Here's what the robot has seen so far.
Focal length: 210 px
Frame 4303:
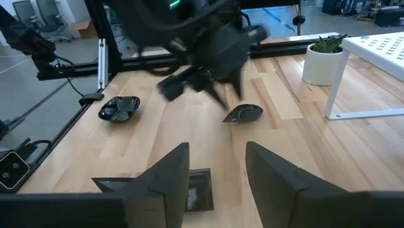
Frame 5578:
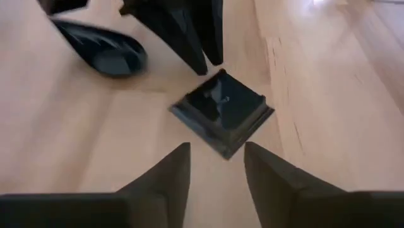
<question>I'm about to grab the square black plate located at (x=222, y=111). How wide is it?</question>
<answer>5.8 cm</answer>
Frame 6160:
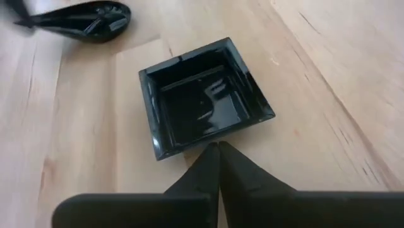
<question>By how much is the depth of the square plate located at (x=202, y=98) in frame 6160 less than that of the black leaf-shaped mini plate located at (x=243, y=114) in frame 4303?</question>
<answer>25.2 cm</answer>
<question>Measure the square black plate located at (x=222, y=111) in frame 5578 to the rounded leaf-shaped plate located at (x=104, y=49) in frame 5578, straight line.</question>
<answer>11.4 cm</answer>
